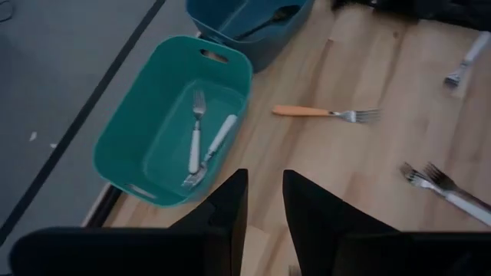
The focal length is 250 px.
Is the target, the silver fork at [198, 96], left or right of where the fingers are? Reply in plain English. The silver fork at [198, 96] lies to the gripper's left.
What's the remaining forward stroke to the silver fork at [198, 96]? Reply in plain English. Counting only the direction the gripper points, the silver fork at [198, 96] is ahead of the jaw tips by 428 millimeters.
